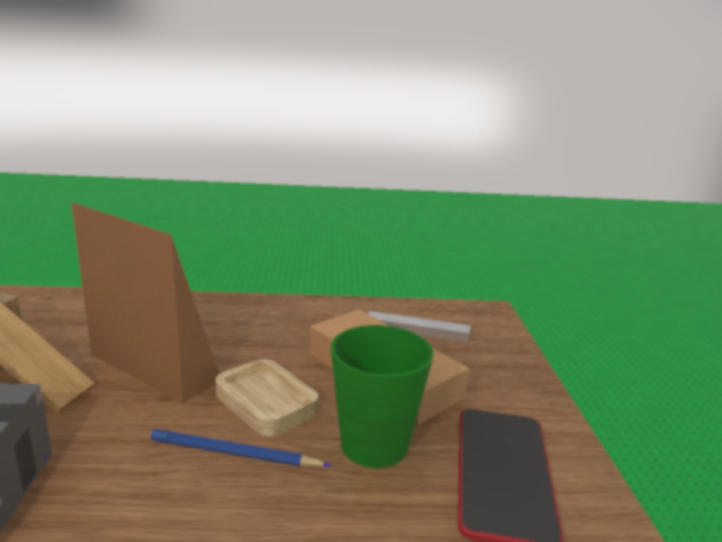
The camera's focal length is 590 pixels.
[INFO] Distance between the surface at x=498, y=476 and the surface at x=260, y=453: 185 mm
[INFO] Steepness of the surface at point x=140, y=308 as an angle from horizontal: 90 degrees
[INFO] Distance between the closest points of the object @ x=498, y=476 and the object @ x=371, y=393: 40 mm
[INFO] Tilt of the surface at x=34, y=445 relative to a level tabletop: 90 degrees
